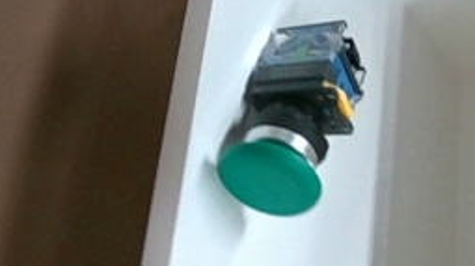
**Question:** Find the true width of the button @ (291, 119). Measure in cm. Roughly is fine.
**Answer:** Looks like 4 centimeters.

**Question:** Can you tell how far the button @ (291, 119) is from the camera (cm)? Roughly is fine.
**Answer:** Depth: 26 centimeters.

